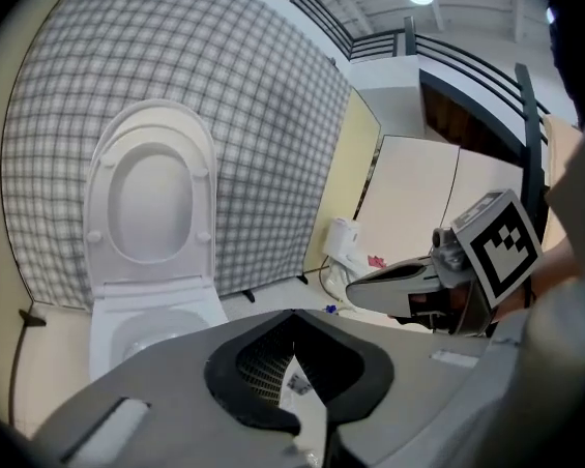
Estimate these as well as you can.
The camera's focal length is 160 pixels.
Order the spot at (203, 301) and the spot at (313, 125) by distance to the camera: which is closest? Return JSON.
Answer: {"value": "spot at (203, 301)"}
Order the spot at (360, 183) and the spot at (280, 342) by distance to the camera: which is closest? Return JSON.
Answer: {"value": "spot at (280, 342)"}
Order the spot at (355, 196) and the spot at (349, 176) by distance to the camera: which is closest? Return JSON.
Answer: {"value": "spot at (349, 176)"}
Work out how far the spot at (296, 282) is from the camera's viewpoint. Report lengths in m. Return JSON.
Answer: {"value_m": 1.38}
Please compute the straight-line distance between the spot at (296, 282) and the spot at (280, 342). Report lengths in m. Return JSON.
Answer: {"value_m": 1.35}
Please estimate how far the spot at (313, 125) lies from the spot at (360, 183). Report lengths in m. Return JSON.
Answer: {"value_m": 0.90}
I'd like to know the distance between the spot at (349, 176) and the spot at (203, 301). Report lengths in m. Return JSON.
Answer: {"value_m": 1.41}
